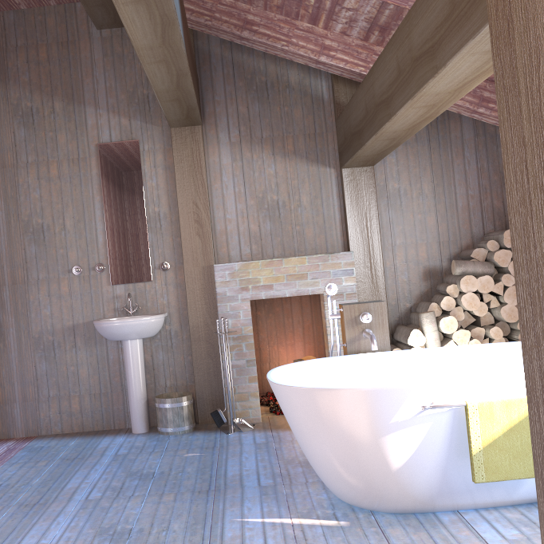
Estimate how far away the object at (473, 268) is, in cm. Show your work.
Edges: (451, 267), (496, 270)
Real size ≈ 34.6 cm
Size in the image = √((496 - 451)² + (270 - 267)²) = 45 px
Focal length ≈ 710 px
Distance from the camera = focal length × real size / size in the image = 710 × 34.6 / 45 = 545.9 cm
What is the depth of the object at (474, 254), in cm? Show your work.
Edges: (457, 255), (486, 258)
Real size ≈ 23.0 cm
Size in the image = √((486 - 457)² + (258 - 255)²) = 29 px
Distance from the camera = focal length × real size / size in the image = 710 × 23.0 / 29 = 563.1 cm
